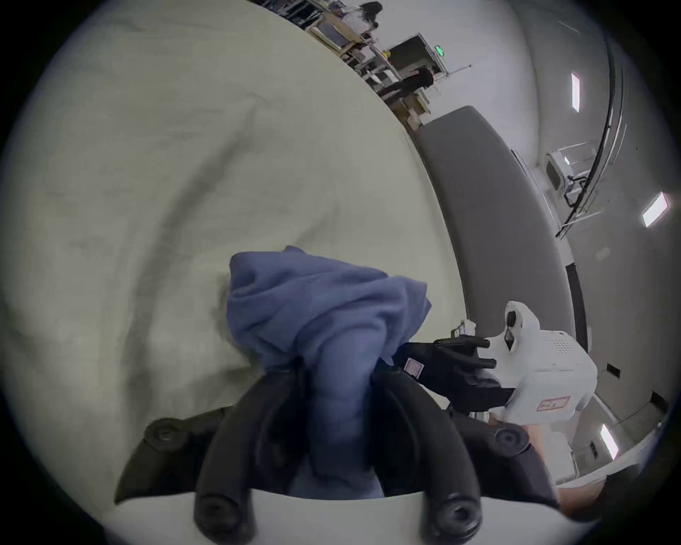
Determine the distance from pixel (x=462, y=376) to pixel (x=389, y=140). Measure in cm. About 67.2 centimetres.
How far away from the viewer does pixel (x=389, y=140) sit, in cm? That's 55.5 centimetres.
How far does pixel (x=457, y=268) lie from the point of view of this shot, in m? Looks like 0.787 metres.
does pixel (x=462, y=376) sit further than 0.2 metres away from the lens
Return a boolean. false
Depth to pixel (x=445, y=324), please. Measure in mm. The depth is 462 millimetres.
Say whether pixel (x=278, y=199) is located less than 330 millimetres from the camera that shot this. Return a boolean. true
